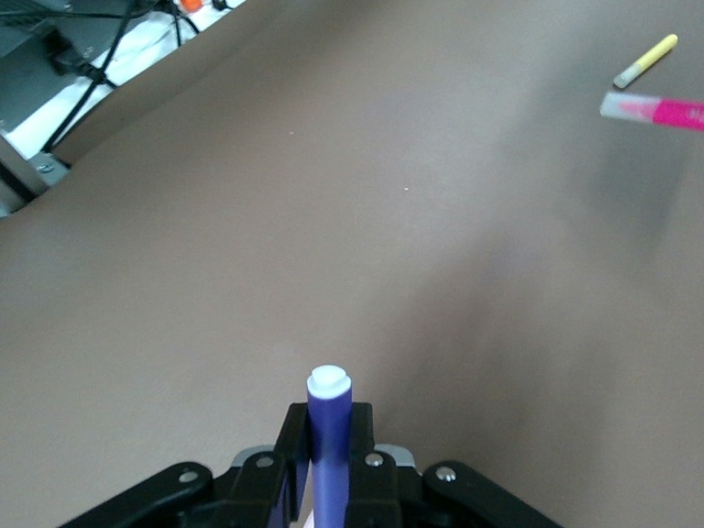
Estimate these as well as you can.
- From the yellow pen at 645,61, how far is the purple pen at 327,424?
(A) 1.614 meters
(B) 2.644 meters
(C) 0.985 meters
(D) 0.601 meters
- D
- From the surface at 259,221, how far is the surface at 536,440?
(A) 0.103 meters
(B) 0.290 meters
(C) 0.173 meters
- B
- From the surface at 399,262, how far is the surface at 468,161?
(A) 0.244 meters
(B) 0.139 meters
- B
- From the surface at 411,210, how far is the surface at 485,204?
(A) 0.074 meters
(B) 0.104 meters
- A
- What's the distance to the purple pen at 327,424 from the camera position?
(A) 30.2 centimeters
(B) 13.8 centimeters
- B
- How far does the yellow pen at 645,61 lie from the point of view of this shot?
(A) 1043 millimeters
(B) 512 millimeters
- B
